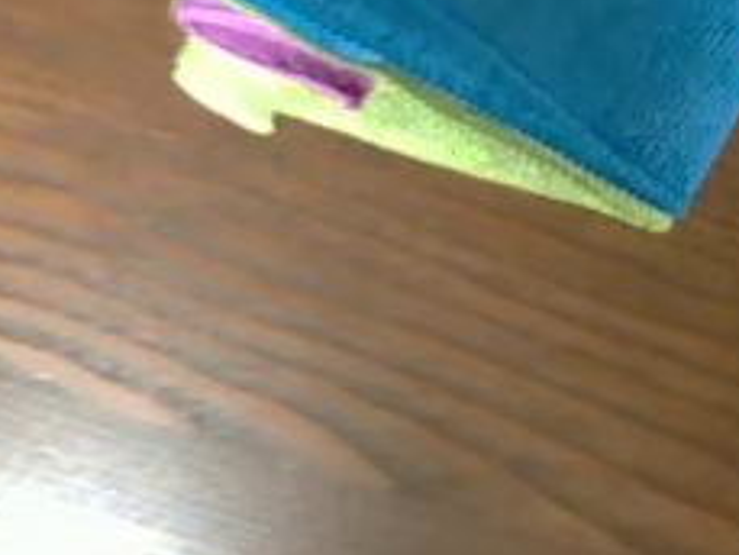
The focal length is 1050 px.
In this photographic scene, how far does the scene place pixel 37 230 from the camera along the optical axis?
296 millimetres

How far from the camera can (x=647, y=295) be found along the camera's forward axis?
1.012ft

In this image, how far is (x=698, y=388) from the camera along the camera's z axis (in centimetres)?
31.2

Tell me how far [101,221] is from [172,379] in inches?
1.91

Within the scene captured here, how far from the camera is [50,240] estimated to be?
296mm

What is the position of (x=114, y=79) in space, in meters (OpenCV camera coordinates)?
(-0.070, -0.055, 0.293)

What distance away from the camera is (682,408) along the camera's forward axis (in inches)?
12.29

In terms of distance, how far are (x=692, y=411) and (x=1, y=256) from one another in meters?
0.20

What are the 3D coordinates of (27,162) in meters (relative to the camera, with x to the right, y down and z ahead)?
(-0.094, -0.032, 0.294)

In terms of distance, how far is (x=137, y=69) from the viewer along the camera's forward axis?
0.29 metres

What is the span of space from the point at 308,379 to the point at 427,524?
0.184 feet

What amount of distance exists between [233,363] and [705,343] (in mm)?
140

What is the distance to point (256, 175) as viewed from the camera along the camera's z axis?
0.30m

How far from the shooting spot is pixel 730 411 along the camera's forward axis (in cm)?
31.3

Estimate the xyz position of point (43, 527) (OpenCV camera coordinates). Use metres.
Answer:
(-0.092, 0.071, 0.304)

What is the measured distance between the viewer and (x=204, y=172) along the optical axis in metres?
0.30

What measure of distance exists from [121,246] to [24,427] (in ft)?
0.19

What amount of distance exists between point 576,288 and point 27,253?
0.512ft
